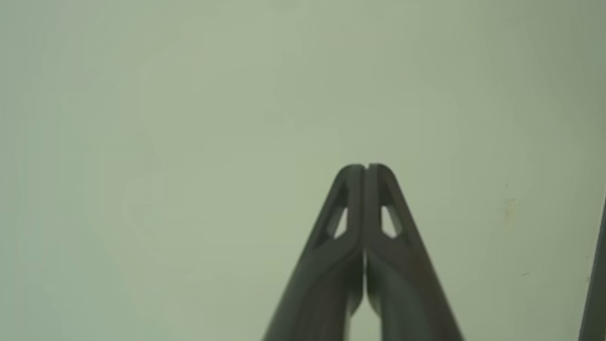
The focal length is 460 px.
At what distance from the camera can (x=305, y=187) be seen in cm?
65.0

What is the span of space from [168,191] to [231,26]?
0.762 ft

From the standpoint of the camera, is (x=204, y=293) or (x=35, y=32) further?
(x=204, y=293)

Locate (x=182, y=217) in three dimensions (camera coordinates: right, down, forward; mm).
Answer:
(-159, 62, 669)

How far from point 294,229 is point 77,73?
32.4 centimetres

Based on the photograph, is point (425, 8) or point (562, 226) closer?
point (425, 8)

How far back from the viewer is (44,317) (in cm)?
72.7

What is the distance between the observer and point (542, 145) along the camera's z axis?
61.2cm

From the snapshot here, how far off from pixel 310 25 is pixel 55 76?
295 mm

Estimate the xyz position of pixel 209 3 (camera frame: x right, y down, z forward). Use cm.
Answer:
(-10.2, -18.8, 54.8)

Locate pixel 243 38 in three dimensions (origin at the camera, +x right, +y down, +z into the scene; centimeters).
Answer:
(-6.7, -15.5, 56.4)

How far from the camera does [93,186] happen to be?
2.113 feet

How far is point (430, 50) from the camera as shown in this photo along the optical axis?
56.2 cm

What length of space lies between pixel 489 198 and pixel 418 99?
19.1 centimetres

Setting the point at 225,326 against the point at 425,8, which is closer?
the point at 425,8

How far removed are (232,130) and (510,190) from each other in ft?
1.304

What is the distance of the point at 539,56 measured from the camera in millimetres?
559

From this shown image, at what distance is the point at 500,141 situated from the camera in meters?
0.612

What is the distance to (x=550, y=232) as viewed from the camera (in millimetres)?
672

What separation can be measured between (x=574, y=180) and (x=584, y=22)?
22.9 centimetres

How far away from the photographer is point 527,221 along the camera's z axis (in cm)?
66.6
